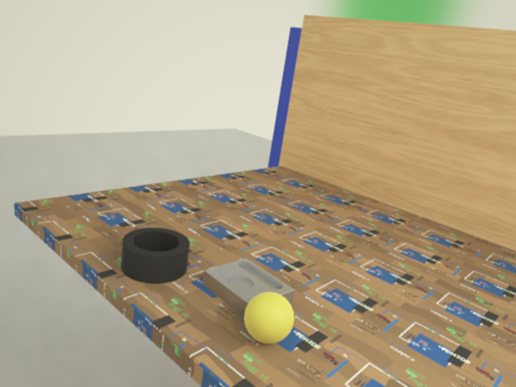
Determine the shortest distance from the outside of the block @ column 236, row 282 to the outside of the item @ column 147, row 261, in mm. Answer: 38
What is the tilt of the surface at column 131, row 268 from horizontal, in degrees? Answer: 90
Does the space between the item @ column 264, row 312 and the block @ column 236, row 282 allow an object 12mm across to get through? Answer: nope
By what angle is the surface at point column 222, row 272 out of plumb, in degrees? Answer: 90
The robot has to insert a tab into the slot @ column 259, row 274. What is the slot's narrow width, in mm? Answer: 24
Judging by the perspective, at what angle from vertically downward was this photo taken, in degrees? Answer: 72
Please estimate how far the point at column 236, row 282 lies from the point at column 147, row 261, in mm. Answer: 142
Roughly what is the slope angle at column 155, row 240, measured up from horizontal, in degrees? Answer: 90
